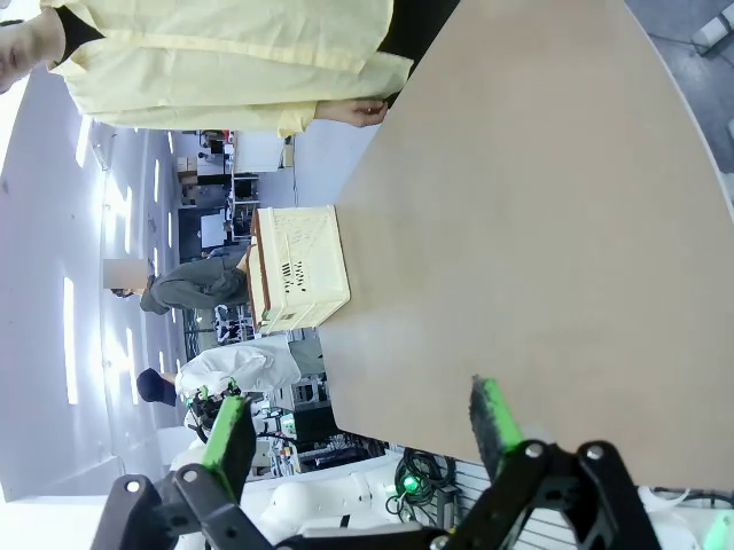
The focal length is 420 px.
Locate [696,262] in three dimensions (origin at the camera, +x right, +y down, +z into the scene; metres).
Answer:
(0.249, -0.016, 0.240)

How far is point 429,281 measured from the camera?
63.1 cm

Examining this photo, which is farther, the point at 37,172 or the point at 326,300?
the point at 37,172

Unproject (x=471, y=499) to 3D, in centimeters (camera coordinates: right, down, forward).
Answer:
(23.1, 47.1, 79.9)

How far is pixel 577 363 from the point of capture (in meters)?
0.37

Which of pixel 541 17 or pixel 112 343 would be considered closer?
pixel 541 17

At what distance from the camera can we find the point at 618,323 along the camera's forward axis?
1.043 feet

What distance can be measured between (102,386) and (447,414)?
13.131ft

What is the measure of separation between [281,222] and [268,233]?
0.04 metres

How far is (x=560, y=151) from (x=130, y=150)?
18.329ft

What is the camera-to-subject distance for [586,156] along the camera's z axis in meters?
0.33

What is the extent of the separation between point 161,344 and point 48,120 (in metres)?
3.25

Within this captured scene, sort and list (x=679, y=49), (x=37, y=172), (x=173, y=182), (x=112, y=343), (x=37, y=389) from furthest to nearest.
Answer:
(x=173, y=182), (x=112, y=343), (x=37, y=172), (x=37, y=389), (x=679, y=49)

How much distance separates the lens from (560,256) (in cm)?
38.0

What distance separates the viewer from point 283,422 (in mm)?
3046

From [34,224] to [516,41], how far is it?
351.8 cm

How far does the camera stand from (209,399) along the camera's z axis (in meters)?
1.14

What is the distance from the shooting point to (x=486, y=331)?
20.02 inches

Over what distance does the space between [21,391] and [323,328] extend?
7.839 ft

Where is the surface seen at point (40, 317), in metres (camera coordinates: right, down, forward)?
(-2.508, 0.265, 2.472)

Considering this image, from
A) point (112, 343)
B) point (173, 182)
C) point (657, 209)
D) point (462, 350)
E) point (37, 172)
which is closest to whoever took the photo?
point (657, 209)

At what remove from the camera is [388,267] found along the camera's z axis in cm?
77.1

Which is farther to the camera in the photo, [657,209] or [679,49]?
[679,49]
